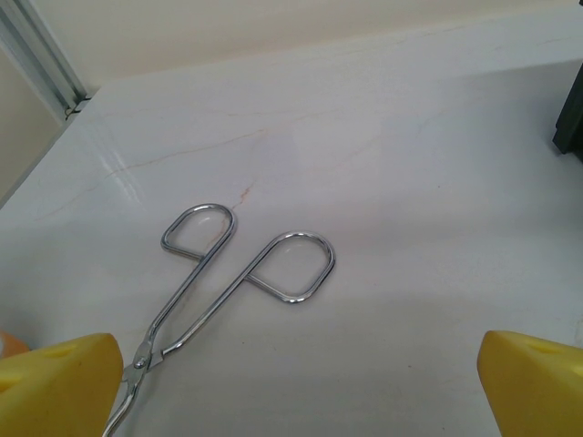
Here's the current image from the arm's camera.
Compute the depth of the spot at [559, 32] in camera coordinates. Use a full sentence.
The spot at [559, 32] appears at a camera distance of 31.9 centimetres.
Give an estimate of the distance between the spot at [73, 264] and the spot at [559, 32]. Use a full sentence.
The 3D distance between the spot at [73, 264] and the spot at [559, 32] comes to 43.8 centimetres.
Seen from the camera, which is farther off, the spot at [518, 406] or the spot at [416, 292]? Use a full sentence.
Of the spot at [518, 406] and the spot at [416, 292], the one sitting further away is the spot at [416, 292].
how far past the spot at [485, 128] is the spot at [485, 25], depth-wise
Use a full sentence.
In this image, the spot at [485, 25] is behind the spot at [485, 128] by roughly 10.7 centimetres.
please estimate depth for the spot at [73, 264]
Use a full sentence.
The range from the camera to the spot at [73, 264] is 22.7 centimetres.
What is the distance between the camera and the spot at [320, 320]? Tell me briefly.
The spot at [320, 320] is at a depth of 17.2 centimetres.
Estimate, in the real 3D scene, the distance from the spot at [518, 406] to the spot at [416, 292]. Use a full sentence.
Taking depth into account, the spot at [518, 406] and the spot at [416, 292] are 9.6 centimetres apart.
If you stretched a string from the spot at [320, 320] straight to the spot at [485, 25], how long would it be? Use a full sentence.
The spot at [485, 25] lies at a distance from the spot at [320, 320] of about 35.3 centimetres.
